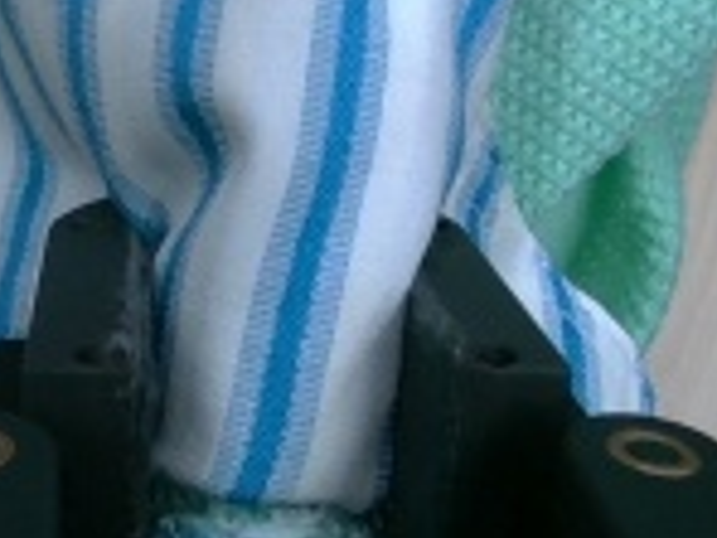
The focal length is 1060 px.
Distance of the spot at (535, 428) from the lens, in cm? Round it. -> 8 cm
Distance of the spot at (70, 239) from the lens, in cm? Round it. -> 9 cm
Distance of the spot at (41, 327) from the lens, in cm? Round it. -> 8 cm
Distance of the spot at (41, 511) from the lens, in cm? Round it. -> 6 cm
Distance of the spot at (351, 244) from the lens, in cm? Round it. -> 9 cm
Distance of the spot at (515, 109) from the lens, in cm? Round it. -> 12 cm
